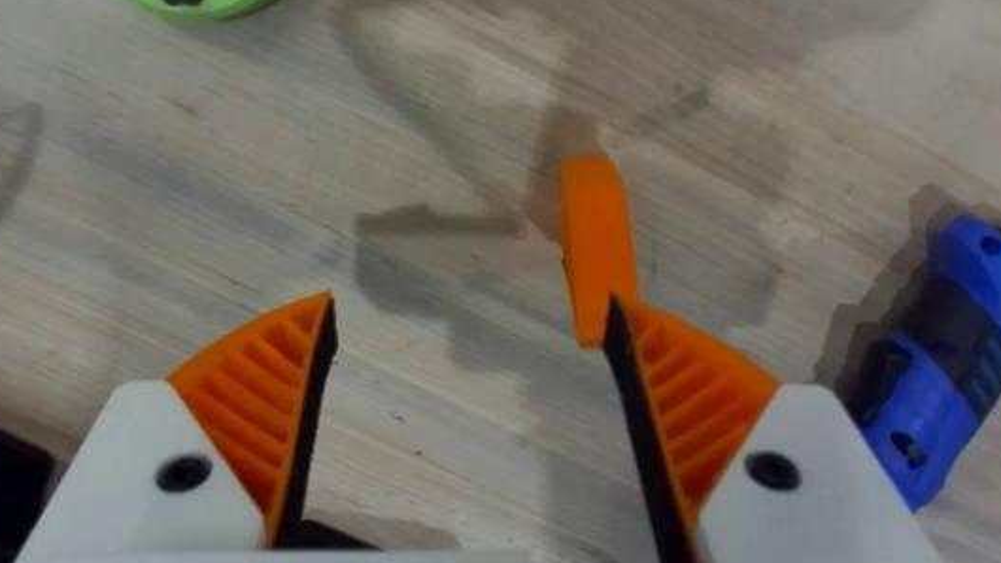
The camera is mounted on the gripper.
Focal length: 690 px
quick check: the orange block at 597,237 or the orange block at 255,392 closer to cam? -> The orange block at 255,392 is nearer the lens.
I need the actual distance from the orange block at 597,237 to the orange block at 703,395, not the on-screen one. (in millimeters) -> Looks like 122 millimetres.
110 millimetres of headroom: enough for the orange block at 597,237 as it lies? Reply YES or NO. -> YES
